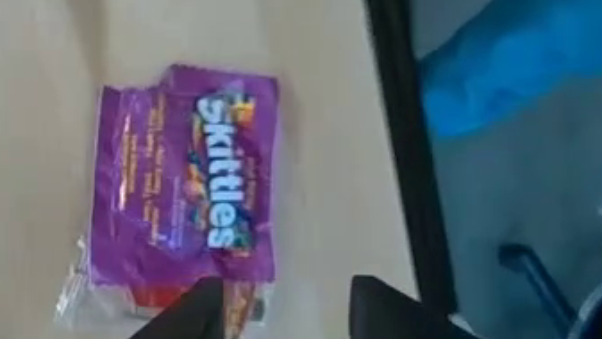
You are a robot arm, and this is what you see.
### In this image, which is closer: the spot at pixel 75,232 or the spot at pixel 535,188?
The spot at pixel 75,232.

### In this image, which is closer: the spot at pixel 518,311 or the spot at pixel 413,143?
The spot at pixel 413,143.

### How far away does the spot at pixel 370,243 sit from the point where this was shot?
264 mm.

